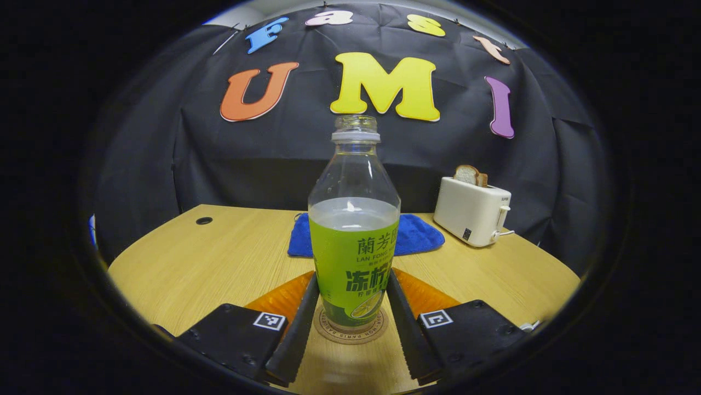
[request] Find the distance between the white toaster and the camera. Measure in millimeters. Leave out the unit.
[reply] 295
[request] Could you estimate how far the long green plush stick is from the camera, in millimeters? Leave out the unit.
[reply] Not in the image
